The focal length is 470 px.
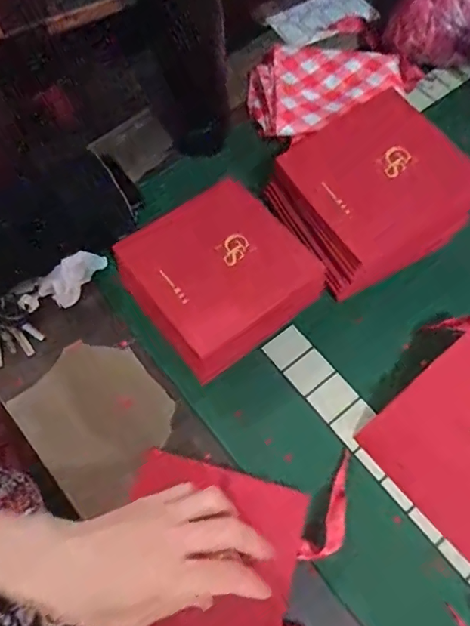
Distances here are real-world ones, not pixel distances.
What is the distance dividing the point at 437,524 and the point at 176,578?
0.704ft

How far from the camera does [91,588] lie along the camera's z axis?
285 mm

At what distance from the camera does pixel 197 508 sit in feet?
1.03

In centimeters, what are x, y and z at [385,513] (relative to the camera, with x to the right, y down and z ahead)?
(12.4, 16.5, 38.4)

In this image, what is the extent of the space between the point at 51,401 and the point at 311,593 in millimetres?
275

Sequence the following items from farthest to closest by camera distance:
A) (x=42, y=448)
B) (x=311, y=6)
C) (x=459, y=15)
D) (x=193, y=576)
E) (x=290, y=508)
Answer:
(x=311, y=6) > (x=459, y=15) > (x=42, y=448) > (x=290, y=508) > (x=193, y=576)

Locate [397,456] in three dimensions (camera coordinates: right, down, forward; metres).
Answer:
(0.135, 0.120, 0.391)

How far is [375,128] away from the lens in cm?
43.6

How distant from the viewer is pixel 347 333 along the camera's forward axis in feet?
1.47

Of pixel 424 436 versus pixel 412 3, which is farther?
pixel 412 3

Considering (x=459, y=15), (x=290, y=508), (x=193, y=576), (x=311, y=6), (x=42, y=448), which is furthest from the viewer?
(x=311, y=6)

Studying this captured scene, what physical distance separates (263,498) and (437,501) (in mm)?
141

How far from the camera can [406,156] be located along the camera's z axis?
43.4cm

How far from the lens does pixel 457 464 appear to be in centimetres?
37.7

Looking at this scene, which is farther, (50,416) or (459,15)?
(459,15)

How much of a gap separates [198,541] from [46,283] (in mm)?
283

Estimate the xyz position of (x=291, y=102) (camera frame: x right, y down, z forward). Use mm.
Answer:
(61, -228, 516)

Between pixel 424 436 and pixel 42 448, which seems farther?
pixel 42 448

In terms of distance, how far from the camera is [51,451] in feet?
1.40

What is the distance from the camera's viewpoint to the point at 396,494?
0.39 metres

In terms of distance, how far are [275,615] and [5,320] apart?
1.125 feet

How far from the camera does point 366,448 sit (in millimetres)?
398

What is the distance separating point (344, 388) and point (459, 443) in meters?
0.10
